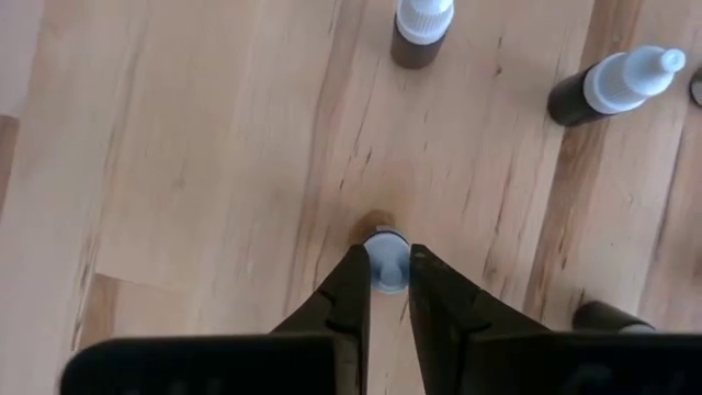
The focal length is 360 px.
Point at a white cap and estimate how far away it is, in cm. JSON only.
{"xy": [430, 22], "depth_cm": 10.9}
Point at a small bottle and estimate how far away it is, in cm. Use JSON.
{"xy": [608, 89], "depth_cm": 10.8}
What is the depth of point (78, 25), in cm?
15.0
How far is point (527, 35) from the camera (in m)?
0.142
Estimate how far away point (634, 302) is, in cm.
14.3
